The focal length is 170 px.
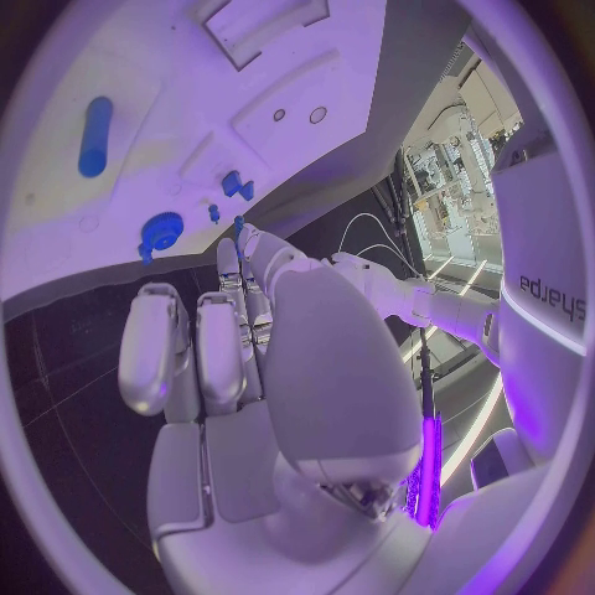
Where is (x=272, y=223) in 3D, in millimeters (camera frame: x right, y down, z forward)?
(-56, -167, 458)

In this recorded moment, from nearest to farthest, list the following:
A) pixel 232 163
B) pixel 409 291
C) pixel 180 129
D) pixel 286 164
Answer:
pixel 180 129, pixel 232 163, pixel 286 164, pixel 409 291

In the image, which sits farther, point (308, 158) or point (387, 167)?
point (387, 167)

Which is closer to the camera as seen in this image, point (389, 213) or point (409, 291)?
point (409, 291)

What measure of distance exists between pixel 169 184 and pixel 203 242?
0.191 m

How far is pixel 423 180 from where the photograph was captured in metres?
2.140

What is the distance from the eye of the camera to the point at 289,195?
0.343m

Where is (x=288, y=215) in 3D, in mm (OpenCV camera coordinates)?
(-10, -188, 457)

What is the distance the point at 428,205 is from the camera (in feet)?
7.354

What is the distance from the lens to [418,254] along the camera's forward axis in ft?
3.838

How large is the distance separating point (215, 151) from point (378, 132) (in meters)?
0.283

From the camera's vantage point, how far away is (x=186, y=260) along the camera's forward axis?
34.9 centimetres

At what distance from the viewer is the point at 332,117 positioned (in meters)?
0.160

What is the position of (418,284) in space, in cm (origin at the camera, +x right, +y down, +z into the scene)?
(34.6, -2.8, 38.2)

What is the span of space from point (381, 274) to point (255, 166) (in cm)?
28.1

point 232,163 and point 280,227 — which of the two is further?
point 280,227

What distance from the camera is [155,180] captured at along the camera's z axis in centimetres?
12.0

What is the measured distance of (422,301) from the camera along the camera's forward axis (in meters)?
0.372

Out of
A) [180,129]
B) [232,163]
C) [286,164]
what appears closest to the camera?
[180,129]

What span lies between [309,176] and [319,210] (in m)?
0.277

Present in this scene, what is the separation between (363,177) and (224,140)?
0.450 meters

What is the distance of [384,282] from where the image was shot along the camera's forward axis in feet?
1.053

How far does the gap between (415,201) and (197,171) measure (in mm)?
3356
